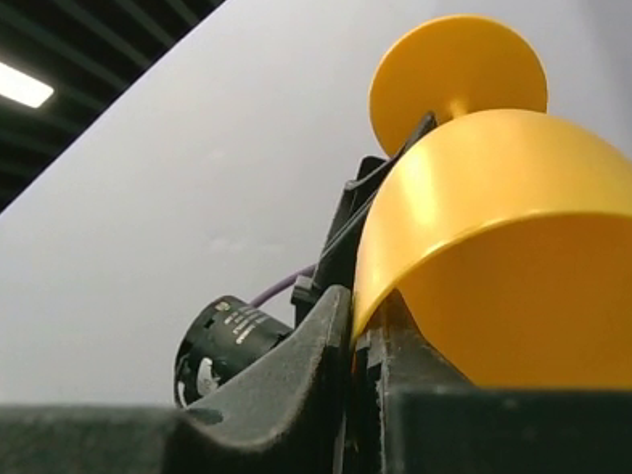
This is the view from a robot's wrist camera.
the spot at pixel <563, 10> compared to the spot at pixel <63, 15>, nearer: The spot at pixel <563, 10>.
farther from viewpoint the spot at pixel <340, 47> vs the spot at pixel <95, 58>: The spot at pixel <95, 58>.
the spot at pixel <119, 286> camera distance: 83.7 centimetres.
